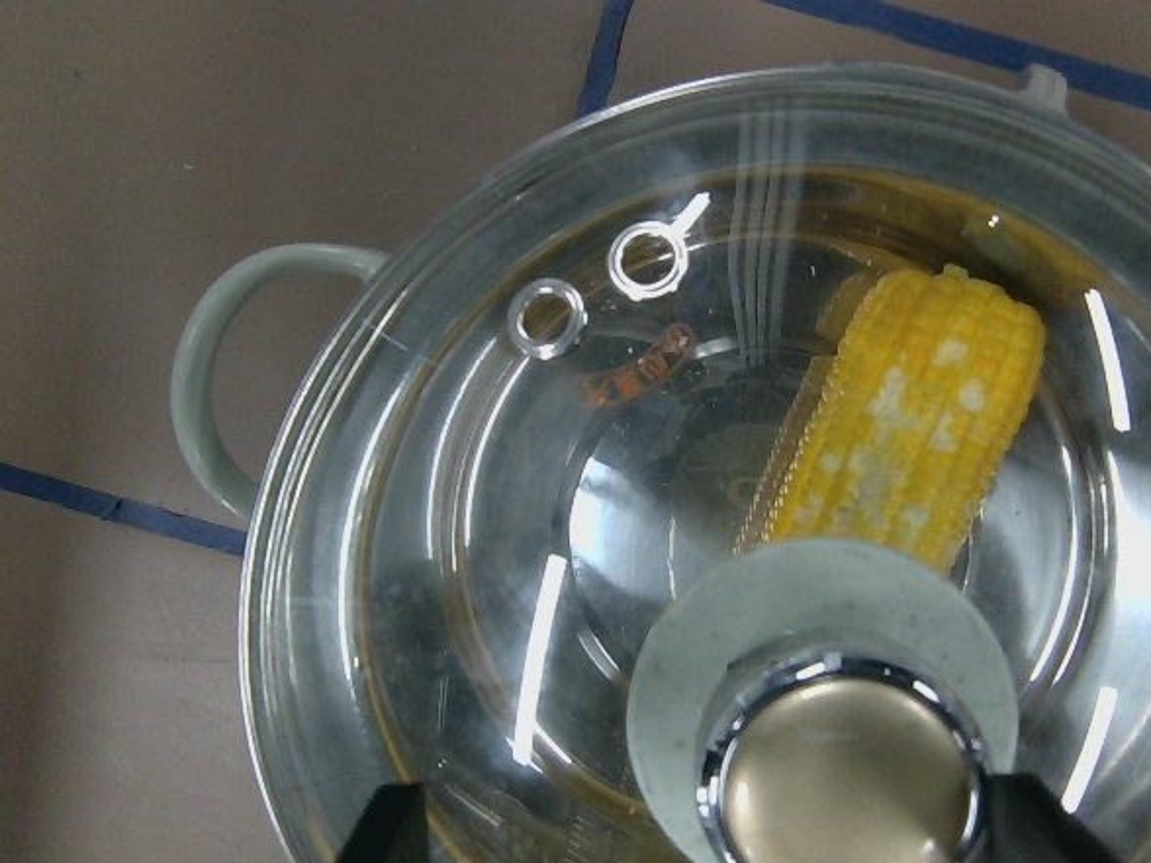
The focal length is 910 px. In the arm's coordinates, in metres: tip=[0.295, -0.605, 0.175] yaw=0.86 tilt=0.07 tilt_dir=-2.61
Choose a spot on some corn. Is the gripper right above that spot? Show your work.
Corn: at (915, 415)
Spot straight below the gripper: (697, 797)
Offset right in the image: about 0.054 m
Offset up in the image: about 0.064 m
Image right, in the arm's axes = (cos(yaw), sin(yaw)) = (cos(0.86), sin(0.86)) = (0.652, 0.758)
Image up, in the arm's axes = (-sin(yaw), cos(yaw)) = (-0.758, 0.652)
Move = offset right * image right + offset up * image up = 0.054 * (0.652, 0.758) + 0.064 * (-0.758, 0.652) = (-0.013, 0.083) m
Target = tip + move = (0.295, -0.605) + (-0.013, 0.083) = (0.282, -0.522) m
Length of the move = sqrt((-0.013)^2 + 0.083^2) = 0.084 m
Lined up (within 0.02 m)? 0.084 >= 0.02, so no
